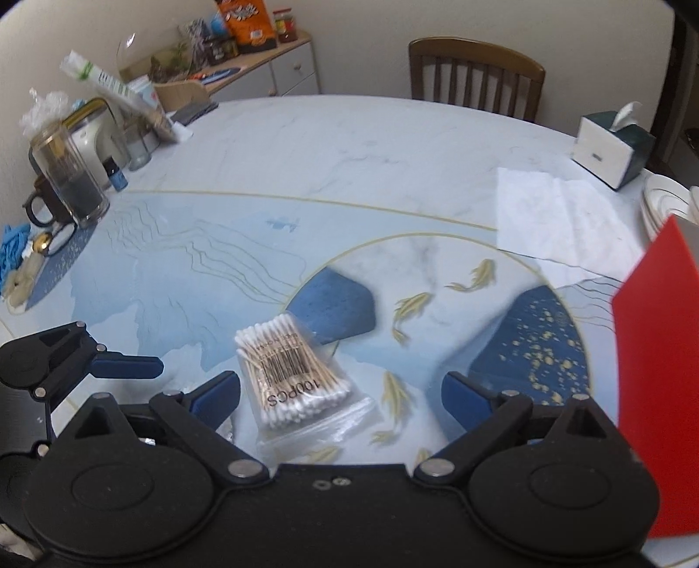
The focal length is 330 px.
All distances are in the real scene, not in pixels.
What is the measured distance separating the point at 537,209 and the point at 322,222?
8.85 inches

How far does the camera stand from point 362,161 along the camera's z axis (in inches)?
14.41

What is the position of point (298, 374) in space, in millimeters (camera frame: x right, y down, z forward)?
(-28, 48, 200)

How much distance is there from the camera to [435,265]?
10.40 inches

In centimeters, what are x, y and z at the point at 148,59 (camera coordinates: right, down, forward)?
(-53.8, -66.0, 59.2)

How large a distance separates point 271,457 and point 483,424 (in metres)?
0.158

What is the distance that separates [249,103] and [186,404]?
63.6cm

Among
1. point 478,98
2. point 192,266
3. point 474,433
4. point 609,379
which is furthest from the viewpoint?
point 478,98

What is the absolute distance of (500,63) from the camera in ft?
2.383

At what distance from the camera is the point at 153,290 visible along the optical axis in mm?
285

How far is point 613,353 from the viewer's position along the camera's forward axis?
0.639 feet

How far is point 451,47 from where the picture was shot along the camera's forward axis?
2.503 feet

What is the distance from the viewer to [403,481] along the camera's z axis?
0.054 meters

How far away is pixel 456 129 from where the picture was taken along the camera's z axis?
0.400 m

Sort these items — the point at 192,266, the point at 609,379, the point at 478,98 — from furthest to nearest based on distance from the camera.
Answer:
1. the point at 478,98
2. the point at 192,266
3. the point at 609,379

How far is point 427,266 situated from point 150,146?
0.541m

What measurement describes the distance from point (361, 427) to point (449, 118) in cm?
44.9

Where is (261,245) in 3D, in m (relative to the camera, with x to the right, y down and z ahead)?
(-0.077, -0.050, 0.300)

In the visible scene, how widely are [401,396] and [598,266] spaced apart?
0.758 feet

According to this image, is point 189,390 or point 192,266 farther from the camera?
point 192,266

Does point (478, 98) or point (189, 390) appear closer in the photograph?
point (189, 390)

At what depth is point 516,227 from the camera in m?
0.279

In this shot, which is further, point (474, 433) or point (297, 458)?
point (297, 458)
